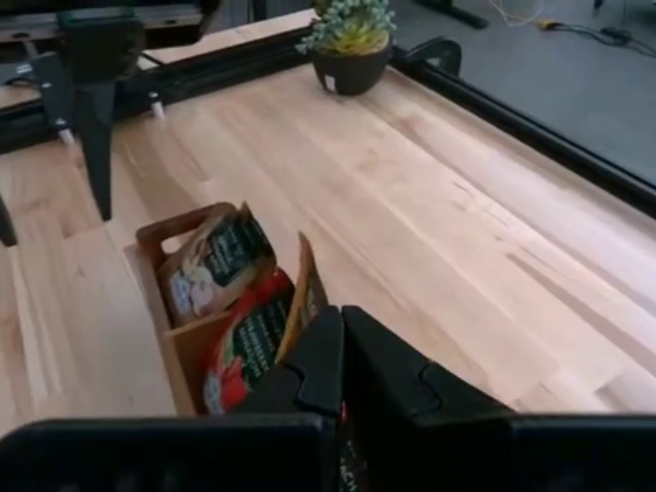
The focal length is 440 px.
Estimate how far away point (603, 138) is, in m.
1.961
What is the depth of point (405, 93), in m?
0.550
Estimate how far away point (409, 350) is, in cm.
7.8
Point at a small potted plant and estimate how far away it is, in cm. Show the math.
Pixel: (349, 41)
Edges: (297, 47), (391, 47)
Size in the image = 391 - 297 = 94 px
Real size ≈ 11.2 cm
Distance from the camera = focal length × real size / size in the image = 440 × 11.2 / 94 = 52.4 cm
